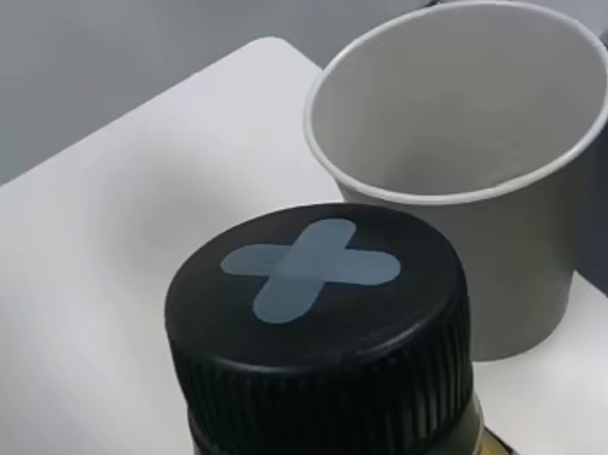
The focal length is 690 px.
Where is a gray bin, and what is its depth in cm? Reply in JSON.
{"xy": [463, 158], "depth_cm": 62.0}
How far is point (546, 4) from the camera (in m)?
2.104
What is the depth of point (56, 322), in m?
0.730
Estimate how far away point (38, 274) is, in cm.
78.2
